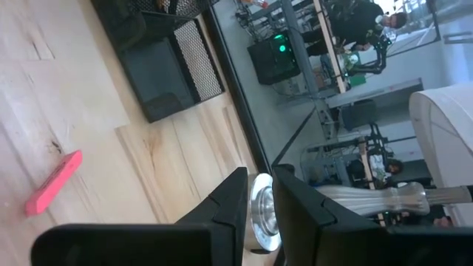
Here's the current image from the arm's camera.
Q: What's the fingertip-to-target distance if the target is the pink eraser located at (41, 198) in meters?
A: 0.148 m
